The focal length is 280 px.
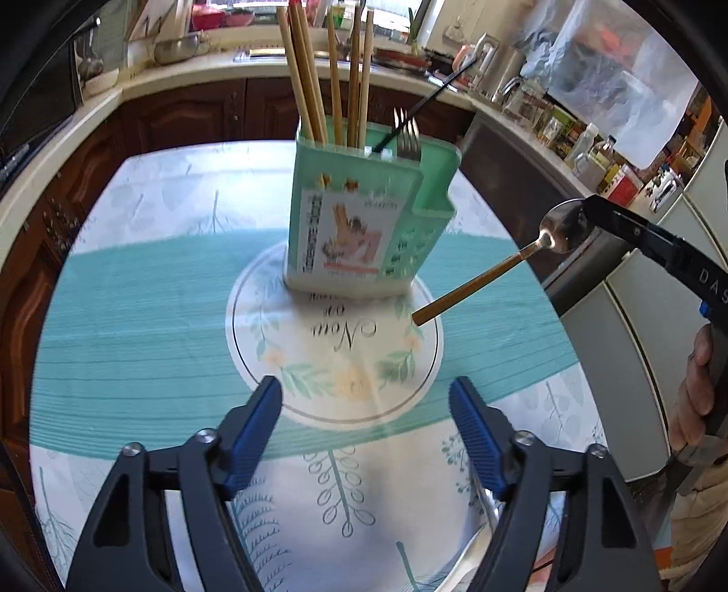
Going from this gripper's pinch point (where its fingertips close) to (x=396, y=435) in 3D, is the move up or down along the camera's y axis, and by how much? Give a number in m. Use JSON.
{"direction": "down", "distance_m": 0.065}

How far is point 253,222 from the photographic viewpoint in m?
0.290

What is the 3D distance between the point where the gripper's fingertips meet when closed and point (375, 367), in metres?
0.106

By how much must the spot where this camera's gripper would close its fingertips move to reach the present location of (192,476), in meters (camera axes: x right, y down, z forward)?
(-0.044, 0.008, -0.077)

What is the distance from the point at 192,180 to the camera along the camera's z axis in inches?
12.13

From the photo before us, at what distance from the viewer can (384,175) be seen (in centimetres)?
16.0

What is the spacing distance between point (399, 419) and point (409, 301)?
0.394ft

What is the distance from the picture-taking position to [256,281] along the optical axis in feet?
0.820

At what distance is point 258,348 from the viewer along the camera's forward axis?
0.712 feet

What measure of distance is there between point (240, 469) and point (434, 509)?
0.183 meters

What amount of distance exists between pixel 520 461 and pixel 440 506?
0.164m

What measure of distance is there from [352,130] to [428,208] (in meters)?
0.097

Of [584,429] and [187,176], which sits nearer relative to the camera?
[584,429]

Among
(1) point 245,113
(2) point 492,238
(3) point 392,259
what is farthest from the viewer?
(1) point 245,113

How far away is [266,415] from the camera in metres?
0.092

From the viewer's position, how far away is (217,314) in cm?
22.2

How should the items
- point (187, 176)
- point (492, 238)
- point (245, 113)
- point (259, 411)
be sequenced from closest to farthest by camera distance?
1. point (259, 411)
2. point (187, 176)
3. point (492, 238)
4. point (245, 113)

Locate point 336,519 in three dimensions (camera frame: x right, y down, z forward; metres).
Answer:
(-0.018, 0.150, 0.159)

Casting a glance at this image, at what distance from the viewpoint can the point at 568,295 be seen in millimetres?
612

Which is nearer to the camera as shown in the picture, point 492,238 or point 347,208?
point 347,208

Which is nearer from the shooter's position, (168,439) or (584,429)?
(168,439)

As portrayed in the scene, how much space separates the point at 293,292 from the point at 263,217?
0.366ft

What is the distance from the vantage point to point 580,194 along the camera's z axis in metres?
0.486

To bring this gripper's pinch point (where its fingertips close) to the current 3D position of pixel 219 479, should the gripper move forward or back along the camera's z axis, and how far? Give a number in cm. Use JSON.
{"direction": "back", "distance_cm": 7.3}

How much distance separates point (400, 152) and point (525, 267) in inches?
11.77

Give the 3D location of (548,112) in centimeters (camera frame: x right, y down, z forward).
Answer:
(65.3, -69.0, 63.3)

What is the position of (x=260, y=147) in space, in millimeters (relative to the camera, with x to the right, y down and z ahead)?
(-167, -267, 385)
